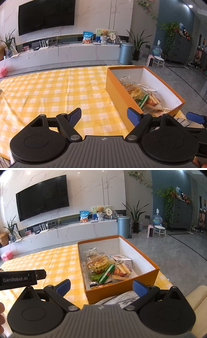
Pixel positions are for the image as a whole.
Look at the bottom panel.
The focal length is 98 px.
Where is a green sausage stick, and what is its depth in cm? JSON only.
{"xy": [106, 273], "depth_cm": 32.2}
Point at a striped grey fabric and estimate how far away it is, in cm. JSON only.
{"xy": [121, 299], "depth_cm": 18.4}
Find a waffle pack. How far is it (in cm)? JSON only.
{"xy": [98, 265], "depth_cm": 34.4}
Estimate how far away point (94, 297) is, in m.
0.217
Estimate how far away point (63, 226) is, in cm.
173.5
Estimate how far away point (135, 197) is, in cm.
174.9
